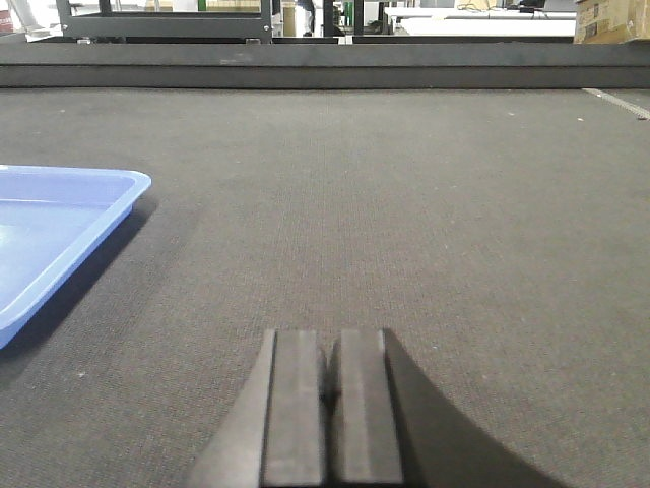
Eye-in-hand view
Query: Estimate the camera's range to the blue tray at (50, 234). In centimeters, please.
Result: 44.3 centimeters
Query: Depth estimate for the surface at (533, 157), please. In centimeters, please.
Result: 61.1 centimeters
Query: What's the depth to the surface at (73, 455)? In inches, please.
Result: 9.7 inches
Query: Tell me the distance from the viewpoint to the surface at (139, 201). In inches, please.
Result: 19.9 inches
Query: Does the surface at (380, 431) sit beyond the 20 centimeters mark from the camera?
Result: No
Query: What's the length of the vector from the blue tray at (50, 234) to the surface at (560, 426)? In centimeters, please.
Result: 41.5 centimeters
